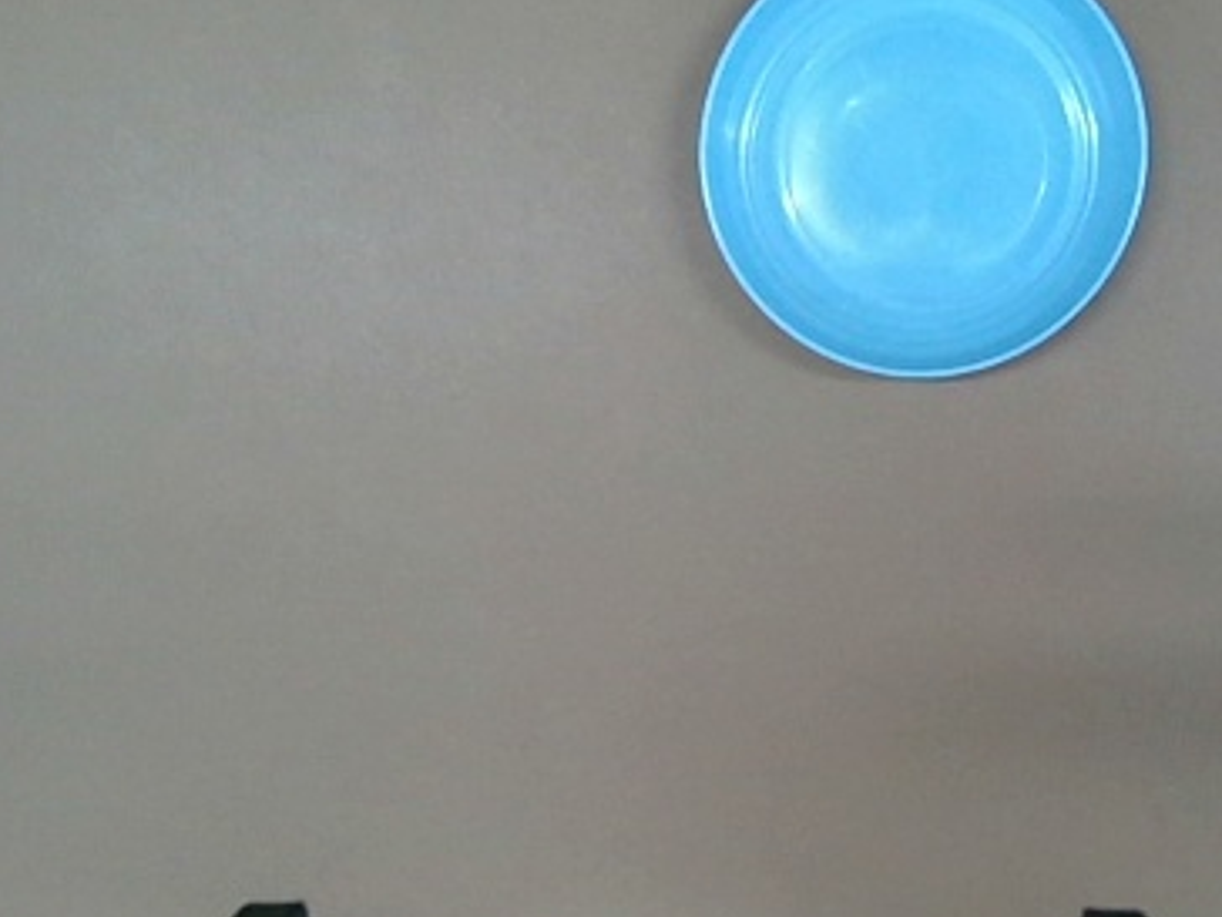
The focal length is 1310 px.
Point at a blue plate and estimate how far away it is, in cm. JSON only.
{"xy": [924, 105], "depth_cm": 59.7}
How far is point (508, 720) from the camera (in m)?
0.641
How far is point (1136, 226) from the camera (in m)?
0.605
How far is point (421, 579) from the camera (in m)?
0.634
